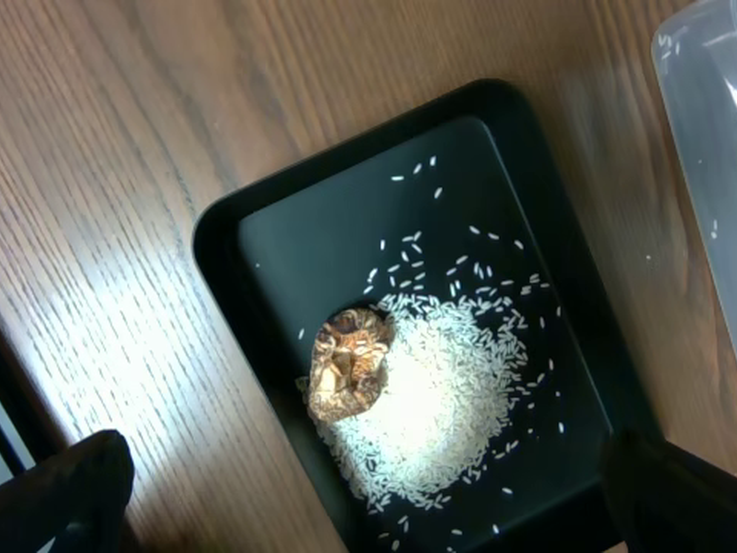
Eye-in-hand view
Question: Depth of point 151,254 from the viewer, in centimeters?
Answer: approximately 28.0 cm

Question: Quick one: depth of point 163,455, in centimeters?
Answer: approximately 29.3 cm

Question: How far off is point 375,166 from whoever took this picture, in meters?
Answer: approximately 0.286 m

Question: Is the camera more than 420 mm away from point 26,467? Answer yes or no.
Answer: no

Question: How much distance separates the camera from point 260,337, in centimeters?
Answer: approximately 28.6 cm

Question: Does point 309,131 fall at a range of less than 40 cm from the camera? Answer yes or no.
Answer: yes

